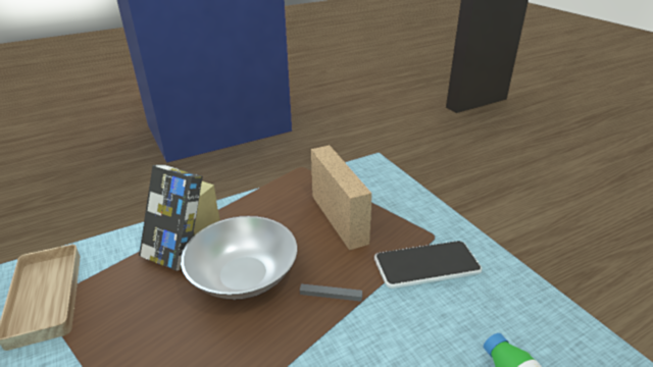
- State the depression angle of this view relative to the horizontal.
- around 34°
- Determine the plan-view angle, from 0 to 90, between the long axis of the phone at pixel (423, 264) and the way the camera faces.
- around 79°
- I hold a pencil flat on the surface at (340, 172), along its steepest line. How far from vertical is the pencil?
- around 90°
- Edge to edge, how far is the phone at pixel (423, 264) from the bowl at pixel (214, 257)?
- around 5 inches
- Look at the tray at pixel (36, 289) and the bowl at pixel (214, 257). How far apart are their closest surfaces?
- around 6 inches
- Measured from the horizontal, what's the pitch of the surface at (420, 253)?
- around 0°
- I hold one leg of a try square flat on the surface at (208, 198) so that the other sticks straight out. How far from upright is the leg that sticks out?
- around 89°
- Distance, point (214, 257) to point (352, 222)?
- around 9 inches
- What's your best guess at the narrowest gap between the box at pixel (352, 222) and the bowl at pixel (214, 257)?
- around 4 inches
